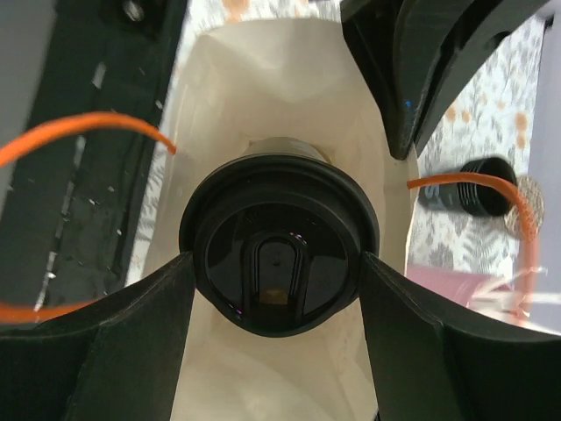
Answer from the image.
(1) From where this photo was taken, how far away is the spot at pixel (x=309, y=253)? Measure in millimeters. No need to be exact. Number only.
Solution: 140
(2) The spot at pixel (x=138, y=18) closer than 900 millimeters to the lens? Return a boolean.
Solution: True
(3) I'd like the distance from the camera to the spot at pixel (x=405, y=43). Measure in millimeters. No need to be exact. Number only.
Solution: 125
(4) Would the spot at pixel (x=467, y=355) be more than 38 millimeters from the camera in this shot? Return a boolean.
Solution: True
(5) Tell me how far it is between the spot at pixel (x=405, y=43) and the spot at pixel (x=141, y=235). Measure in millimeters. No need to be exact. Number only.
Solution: 365
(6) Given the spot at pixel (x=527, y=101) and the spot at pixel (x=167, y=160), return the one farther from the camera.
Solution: spot at pixel (x=527, y=101)
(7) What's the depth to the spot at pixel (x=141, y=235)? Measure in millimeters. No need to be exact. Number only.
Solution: 409
